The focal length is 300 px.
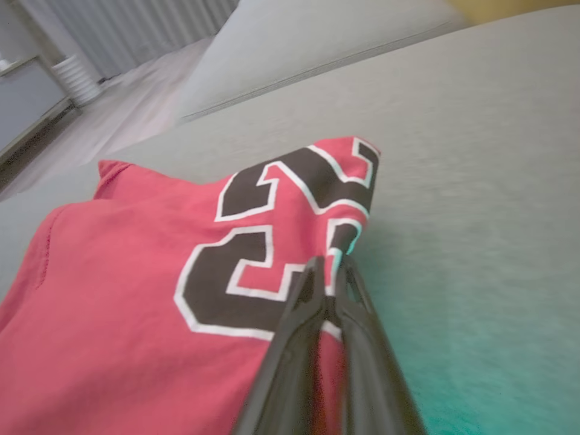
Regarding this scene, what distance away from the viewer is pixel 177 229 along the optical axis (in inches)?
5.65

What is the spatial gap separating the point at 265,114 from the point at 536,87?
0.214 metres

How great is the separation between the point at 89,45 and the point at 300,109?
4.080m

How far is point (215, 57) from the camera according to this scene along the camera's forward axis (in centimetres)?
67.9

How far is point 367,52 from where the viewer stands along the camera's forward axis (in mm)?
471

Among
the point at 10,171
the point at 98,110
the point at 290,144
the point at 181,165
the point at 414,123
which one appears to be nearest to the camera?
the point at 414,123

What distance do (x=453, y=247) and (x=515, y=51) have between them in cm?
21.1

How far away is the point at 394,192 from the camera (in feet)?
0.516

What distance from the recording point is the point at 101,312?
0.125m

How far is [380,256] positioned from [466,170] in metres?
0.070

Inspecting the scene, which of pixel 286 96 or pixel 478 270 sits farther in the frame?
pixel 286 96

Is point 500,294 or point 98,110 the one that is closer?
point 500,294

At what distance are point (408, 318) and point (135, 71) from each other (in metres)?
3.938

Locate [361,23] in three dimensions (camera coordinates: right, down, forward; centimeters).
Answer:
(11.9, -31.9, 50.0)

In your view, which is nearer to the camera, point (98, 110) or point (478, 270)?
point (478, 270)

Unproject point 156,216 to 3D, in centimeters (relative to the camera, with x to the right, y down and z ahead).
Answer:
(-6.5, 0.0, 15.6)

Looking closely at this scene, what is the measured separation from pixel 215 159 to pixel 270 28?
50.9cm

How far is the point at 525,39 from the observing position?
0.238m

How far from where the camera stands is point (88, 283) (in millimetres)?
142

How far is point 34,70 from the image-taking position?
240.7cm

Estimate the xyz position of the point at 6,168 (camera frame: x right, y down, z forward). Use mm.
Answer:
(-2037, -351, 2347)

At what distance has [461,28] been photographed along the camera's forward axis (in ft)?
1.512

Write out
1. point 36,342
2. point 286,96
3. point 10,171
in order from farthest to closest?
point 10,171 > point 286,96 > point 36,342
